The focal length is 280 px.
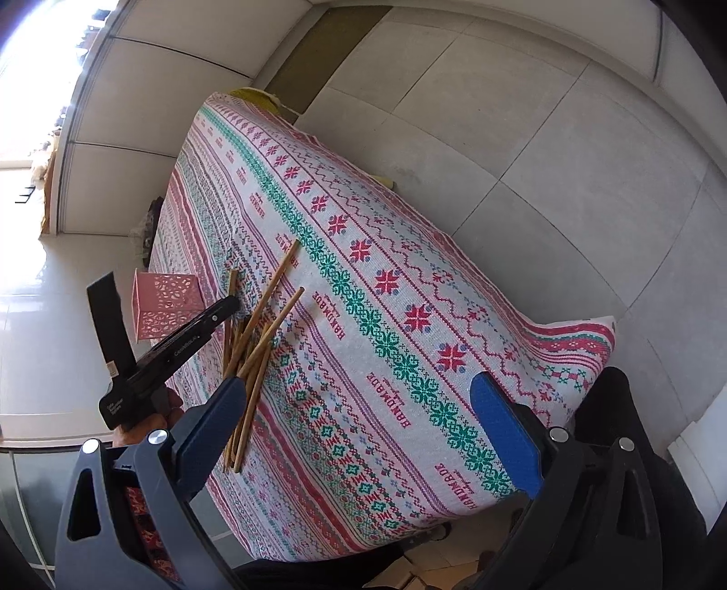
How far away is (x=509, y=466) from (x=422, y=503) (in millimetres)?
107

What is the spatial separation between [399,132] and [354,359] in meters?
0.522

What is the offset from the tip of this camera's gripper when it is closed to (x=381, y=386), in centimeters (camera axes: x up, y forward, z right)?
(-1.7, 3.9, 1.3)

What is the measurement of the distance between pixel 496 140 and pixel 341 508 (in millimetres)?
565

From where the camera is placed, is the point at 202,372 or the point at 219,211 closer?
the point at 219,211

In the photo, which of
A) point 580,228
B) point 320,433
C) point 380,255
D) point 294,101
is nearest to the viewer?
point 380,255

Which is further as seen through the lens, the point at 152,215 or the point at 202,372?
the point at 152,215

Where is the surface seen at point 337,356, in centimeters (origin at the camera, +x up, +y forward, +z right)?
(-3.8, 19.1, -1.4)

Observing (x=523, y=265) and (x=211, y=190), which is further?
(x=523, y=265)

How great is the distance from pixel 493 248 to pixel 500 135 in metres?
0.211

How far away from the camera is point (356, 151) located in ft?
1.915

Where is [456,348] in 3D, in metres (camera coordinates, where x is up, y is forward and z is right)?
(-0.025, 0.139, 0.051)

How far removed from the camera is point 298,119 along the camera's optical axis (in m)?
0.718

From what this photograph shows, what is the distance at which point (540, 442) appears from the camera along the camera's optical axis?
6.3cm

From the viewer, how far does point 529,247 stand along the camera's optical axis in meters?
0.377

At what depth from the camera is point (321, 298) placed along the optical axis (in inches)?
7.91

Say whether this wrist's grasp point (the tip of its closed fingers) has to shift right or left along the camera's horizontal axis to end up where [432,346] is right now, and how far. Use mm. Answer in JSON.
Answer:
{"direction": "right", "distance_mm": 39}

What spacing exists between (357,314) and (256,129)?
0.913 ft

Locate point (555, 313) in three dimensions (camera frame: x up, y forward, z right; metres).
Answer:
(-0.019, 0.353, 0.301)

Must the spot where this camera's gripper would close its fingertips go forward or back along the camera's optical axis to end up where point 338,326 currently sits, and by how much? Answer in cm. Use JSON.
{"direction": "forward", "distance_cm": 6.2}

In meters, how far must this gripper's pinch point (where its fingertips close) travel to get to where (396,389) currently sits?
0.042

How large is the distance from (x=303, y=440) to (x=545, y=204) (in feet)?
1.513

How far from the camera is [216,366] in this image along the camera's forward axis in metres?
0.335

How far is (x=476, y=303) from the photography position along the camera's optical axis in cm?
15.1

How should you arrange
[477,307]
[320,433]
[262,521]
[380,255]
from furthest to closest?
[262,521] > [320,433] > [380,255] > [477,307]

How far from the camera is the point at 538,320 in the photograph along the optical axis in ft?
1.215

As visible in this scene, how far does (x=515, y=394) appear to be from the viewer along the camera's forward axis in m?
0.118
